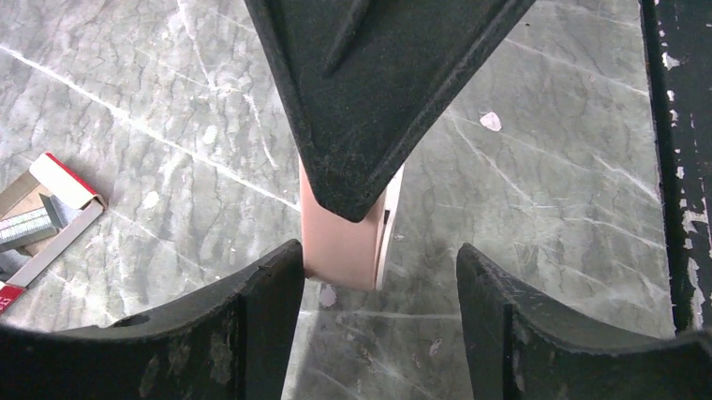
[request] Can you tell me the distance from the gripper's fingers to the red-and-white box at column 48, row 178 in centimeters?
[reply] 15.6 cm
